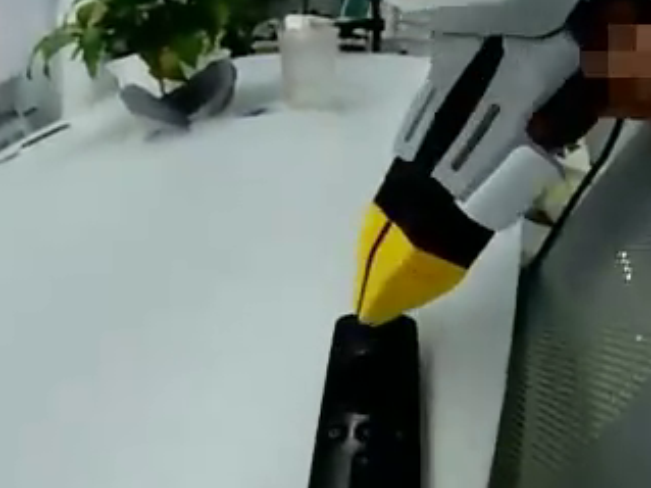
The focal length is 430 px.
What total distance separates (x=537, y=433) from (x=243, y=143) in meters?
0.424

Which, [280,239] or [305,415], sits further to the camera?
[280,239]

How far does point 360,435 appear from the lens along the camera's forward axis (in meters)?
0.125

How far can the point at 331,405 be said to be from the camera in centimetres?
14.0

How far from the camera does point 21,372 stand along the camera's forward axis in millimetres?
198

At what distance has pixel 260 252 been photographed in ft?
0.905

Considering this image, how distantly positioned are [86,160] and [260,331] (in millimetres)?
478

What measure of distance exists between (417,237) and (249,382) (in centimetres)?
9.7

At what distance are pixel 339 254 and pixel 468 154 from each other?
143mm

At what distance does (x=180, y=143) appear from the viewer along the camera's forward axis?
20.49 inches

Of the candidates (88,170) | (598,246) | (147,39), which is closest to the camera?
(598,246)

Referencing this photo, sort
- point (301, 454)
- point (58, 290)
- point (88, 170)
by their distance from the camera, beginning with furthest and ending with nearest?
1. point (88, 170)
2. point (58, 290)
3. point (301, 454)

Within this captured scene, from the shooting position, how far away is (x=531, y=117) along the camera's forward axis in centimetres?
11.4

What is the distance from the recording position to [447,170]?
13.9cm

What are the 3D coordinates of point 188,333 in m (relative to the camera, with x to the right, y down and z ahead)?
(-0.071, 0.043, 0.213)

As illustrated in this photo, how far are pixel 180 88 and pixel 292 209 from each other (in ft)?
1.457

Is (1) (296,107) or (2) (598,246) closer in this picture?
(2) (598,246)

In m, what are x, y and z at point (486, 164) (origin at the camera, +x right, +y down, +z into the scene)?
(0.047, -0.026, 0.123)

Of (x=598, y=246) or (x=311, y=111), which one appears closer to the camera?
(x=598, y=246)

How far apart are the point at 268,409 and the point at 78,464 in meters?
0.090

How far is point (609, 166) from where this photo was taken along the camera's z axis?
199mm

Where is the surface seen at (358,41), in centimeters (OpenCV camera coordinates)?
(17.1, -128.8, 249.9)

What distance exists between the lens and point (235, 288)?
24.3cm
